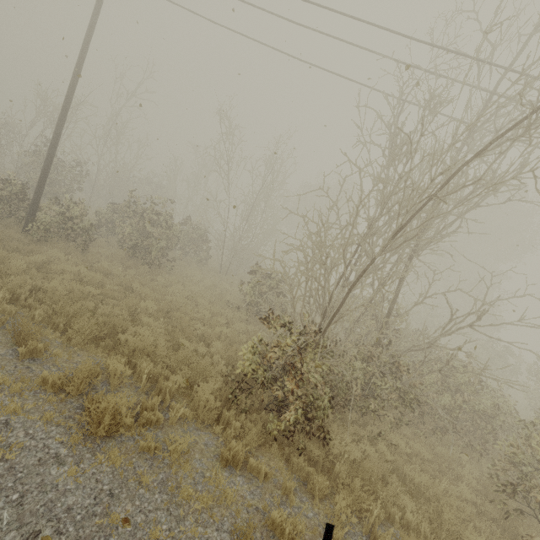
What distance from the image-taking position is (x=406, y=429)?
27.9 feet

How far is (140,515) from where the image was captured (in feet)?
12.0

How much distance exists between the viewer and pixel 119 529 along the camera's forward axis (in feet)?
11.3

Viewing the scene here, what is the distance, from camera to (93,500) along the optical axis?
11.9 feet

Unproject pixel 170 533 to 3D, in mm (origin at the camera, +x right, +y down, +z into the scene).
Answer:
(-1304, 3468, 3551)

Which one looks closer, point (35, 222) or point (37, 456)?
point (37, 456)

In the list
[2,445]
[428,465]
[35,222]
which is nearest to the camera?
[2,445]

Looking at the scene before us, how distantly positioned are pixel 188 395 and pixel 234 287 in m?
11.3

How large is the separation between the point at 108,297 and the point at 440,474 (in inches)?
444

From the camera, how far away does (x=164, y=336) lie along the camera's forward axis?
8.15 metres

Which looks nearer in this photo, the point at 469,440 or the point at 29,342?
the point at 29,342

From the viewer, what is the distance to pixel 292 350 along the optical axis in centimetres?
612

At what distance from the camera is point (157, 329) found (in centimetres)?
830

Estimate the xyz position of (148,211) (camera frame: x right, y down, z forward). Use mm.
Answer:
(-6452, -3103, 14289)

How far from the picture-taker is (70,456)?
4039 mm

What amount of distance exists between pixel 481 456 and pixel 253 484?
7871 millimetres

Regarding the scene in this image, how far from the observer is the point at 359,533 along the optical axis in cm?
470

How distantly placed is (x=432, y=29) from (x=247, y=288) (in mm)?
11577

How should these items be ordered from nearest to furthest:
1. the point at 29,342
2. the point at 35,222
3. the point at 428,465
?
the point at 29,342 < the point at 428,465 < the point at 35,222

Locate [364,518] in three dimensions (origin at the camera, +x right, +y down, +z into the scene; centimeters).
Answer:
(177, 468, 509)

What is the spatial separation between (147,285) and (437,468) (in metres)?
11.8

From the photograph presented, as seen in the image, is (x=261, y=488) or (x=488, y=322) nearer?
(x=261, y=488)

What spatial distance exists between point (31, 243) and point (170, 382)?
9827 millimetres
